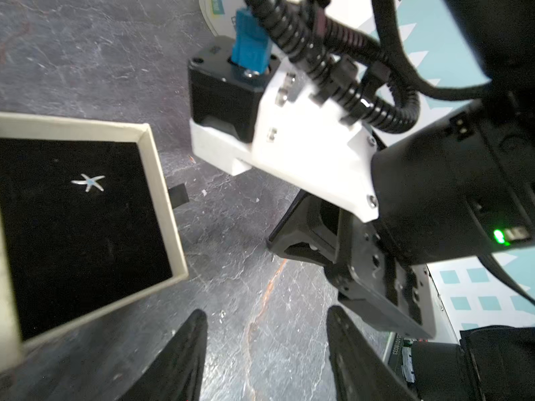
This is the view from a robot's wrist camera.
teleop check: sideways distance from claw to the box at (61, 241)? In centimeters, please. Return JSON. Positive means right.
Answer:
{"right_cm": -8.0}
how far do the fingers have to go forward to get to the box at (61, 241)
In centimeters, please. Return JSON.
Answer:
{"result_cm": 0.8}
